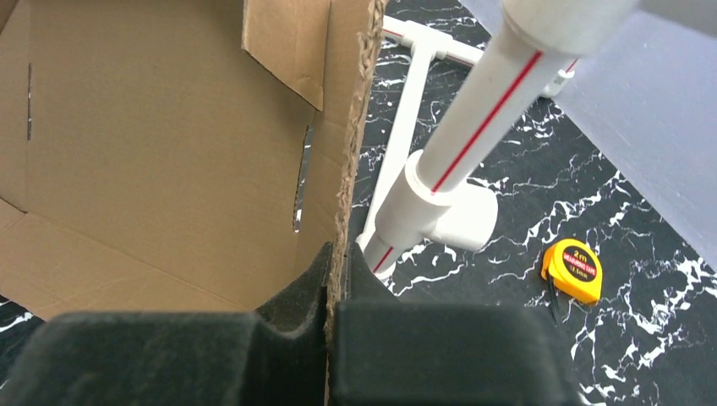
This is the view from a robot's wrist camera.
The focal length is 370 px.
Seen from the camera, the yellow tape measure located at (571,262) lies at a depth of 14.7 inches.
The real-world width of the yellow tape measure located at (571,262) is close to 2.4 inches.
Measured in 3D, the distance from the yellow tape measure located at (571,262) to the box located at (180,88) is 15.0 inches.
